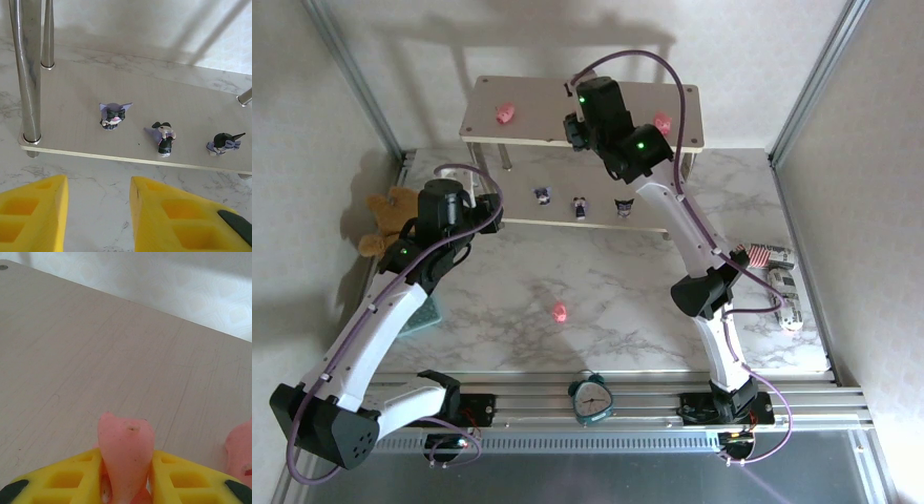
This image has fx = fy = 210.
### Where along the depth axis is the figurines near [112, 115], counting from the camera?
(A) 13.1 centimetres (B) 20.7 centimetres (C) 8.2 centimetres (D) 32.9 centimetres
D

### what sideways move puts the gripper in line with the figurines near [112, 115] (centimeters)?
1.7 centimetres right

